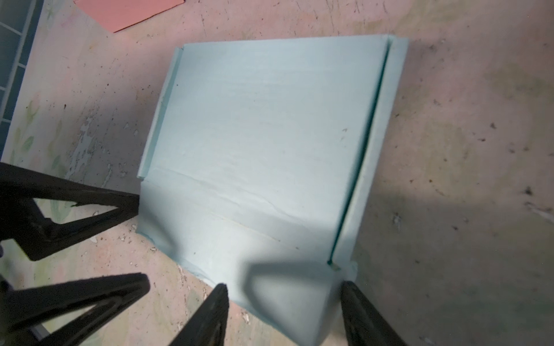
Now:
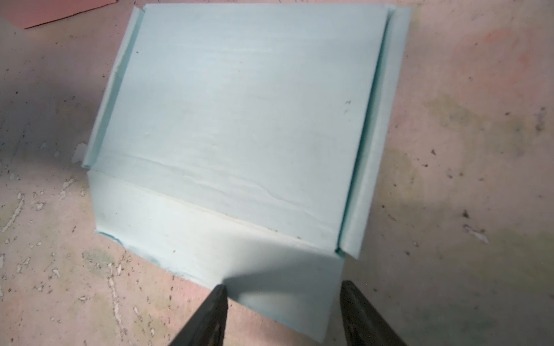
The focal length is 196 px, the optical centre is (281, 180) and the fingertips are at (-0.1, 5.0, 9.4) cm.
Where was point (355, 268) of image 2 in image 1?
[396, 240]
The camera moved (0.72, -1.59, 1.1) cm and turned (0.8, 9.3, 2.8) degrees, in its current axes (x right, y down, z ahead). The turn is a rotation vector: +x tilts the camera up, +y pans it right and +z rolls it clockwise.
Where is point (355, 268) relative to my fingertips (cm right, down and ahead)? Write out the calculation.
In image 1: (396, 240)
Lens distortion: small
Corrected for the turn = (396, 240) rotated by (-0.8, -9.3, -2.8) degrees = (360, 234)
Shift in y = 234 - 268 = -34 px
Pixels from centre = 234 - 180 = 54 px
Depth = (focal length * move down - pixels from centre * move ahead) / shift = (196 * (-1.59) - 54 * 1.1) / (-34) = (-311.64 - 59.4) / (-34) = -371.04 / (-34) = 10.9 cm
Right of the camera: about 4.1 cm
Down from the camera: about 4.5 cm
From the fingertips = (right, down, depth) - fingertips = (4.1, 4.5, 10.9) - (-0.1, 5.0, 9.4) = (4.2, -0.5, 1.5) cm
Between the fingers? maybe
